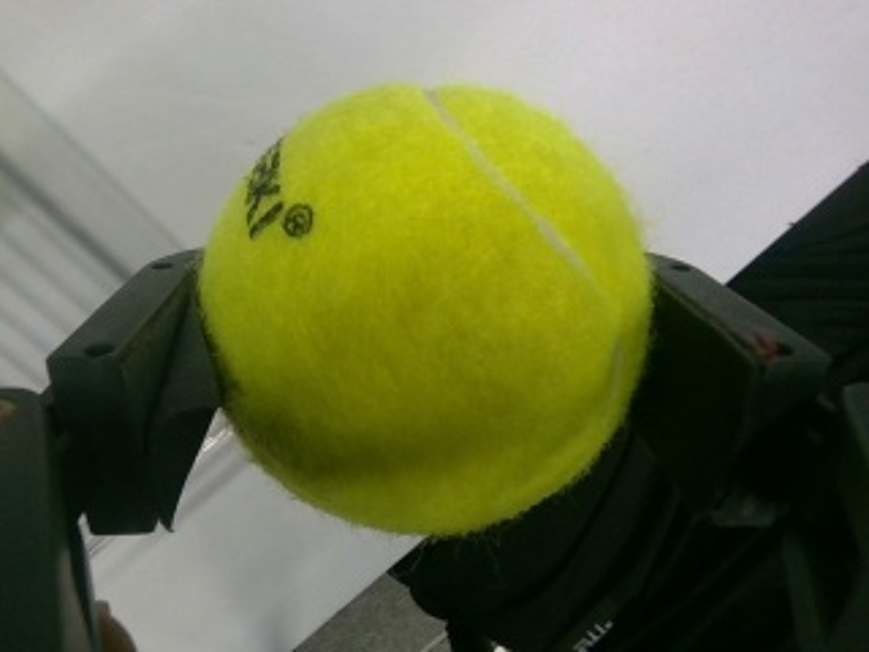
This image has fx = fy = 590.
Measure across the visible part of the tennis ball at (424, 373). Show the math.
Physical size ≈ 6.1 cm
Edges: (424, 91), (424, 533)
Size in the image = 533 - 91 = 442 px
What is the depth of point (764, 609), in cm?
29.6
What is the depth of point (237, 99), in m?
0.190
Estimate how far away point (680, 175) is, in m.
0.230
